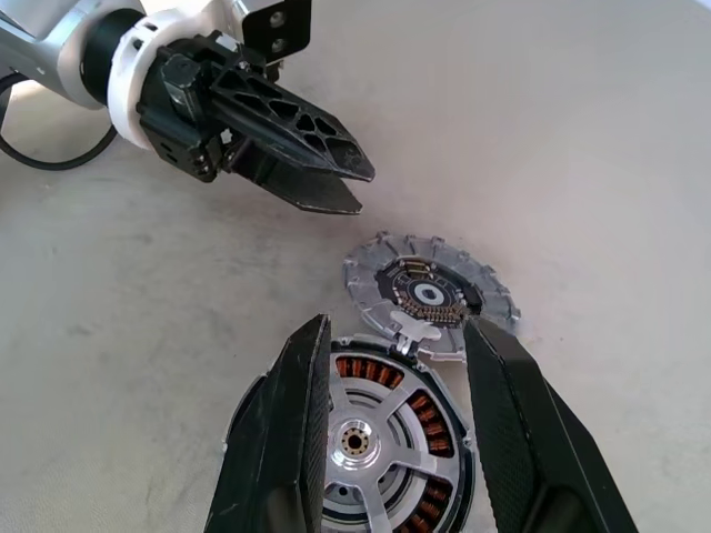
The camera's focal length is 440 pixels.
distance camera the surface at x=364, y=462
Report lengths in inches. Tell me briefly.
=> The surface at x=364, y=462 sits about 6.1 inches away.
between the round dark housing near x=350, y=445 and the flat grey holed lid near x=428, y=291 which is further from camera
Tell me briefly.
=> The flat grey holed lid is deeper.
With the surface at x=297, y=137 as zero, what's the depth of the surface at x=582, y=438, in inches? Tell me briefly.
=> My estimate is -4.3 inches.
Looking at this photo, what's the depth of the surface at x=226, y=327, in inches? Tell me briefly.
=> Depth: 8.6 inches.
